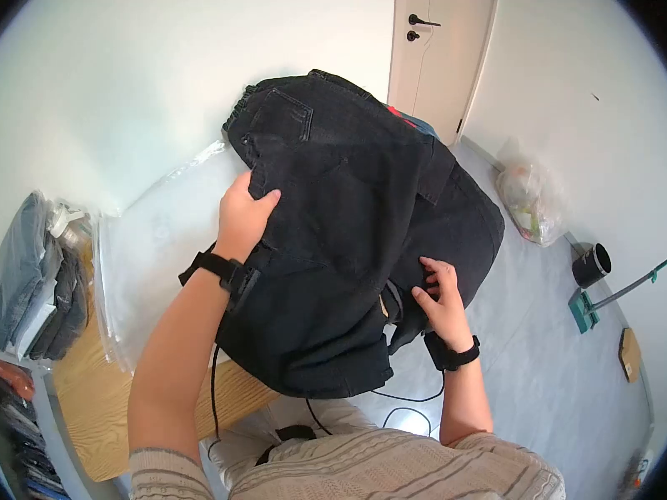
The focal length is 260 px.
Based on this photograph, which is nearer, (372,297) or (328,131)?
(372,297)

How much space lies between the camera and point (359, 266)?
0.382m

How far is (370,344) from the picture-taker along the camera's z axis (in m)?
0.383

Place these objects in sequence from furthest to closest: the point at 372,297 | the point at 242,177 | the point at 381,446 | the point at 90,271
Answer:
the point at 90,271 > the point at 372,297 > the point at 242,177 > the point at 381,446

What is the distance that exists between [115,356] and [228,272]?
39.9cm

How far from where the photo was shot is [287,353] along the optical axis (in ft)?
1.134

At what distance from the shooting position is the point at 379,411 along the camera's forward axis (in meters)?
0.991

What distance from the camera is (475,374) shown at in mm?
314

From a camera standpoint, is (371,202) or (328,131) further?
(328,131)

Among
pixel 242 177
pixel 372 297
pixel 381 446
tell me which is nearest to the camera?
pixel 381 446

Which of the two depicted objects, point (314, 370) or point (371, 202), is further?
point (371, 202)

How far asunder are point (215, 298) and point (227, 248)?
58 mm

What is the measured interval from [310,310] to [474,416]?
319 millimetres

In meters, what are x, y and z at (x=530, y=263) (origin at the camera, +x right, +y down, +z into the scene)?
(1.246, 0.071, 1.267)

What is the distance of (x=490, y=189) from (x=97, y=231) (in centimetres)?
200.1

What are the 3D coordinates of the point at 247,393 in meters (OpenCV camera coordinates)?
(-0.136, 0.229, 0.346)

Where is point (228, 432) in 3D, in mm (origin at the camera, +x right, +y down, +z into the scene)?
(-262, 459, 484)

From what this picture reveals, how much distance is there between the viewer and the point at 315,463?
8.59 inches

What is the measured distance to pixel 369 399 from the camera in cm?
97.9

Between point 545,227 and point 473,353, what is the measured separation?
1.467 meters

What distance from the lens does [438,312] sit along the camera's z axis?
33.9cm

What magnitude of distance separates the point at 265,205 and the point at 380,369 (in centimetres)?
30.0

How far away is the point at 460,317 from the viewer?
0.337 metres
